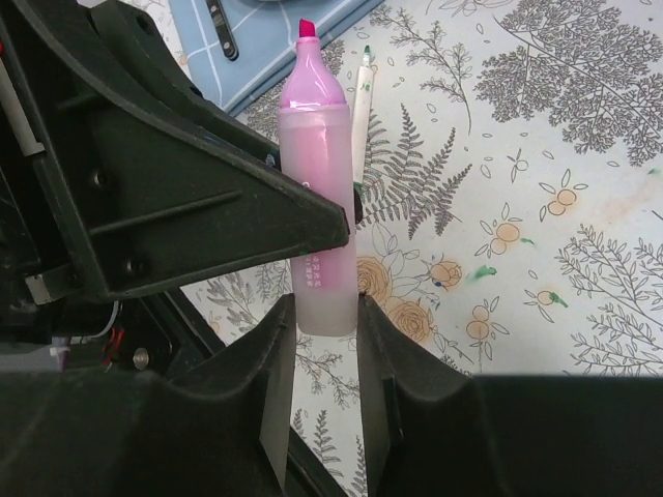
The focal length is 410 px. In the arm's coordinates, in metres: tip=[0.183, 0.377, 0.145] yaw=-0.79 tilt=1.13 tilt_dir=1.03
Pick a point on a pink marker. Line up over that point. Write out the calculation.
Pink marker: at (314, 113)
Going straight down, the gripper lands at: (328, 305)
Offset right in the picture: about 0.014 m, after correcting for the viewing angle (in raw pixels, the point is left of the landing spot)
Offset up in the picture: about 0.055 m
Picture right, in the arm's axes = (cos(yaw), sin(yaw)) = (cos(-0.79), sin(-0.79)) = (0.704, -0.710)
Picture up, in the arm's axes = (-sin(yaw), cos(yaw)) = (0.710, 0.704)
Move = offset right * picture right + offset up * picture up = 0.014 * (0.704, -0.710) + 0.055 * (0.710, 0.704) = (0.049, 0.029) m
New position = tip + move = (0.183, 0.377) + (0.049, 0.029) = (0.232, 0.406) m
Length of the move = sqrt(0.049^2 + 0.029^2) = 0.057 m
Lined up before moving (within 0.02 m)? 0.057 >= 0.02, so no
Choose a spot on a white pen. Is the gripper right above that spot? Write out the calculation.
White pen: at (365, 75)
Going straight down, the gripper lands at: (328, 305)
Offset right in the picture: about -0.034 m, after correcting for the viewing angle (in raw pixels, the point is right of the landing spot)
Offset up in the picture: about 0.177 m
Picture right, in the arm's axes = (cos(yaw), sin(yaw)) = (cos(-0.79), sin(-0.79)) = (0.704, -0.710)
Picture up, in the arm's axes = (-sin(yaw), cos(yaw)) = (0.710, 0.704)
Move = offset right * picture right + offset up * picture up = -0.034 * (0.704, -0.710) + 0.177 * (0.710, 0.704) = (0.102, 0.149) m
New position = tip + move = (0.183, 0.377) + (0.102, 0.149) = (0.285, 0.526) m
Length of the move = sqrt(0.102^2 + 0.149^2) = 0.181 m
Lined up (within 0.02 m)? 0.181 >= 0.02, so no
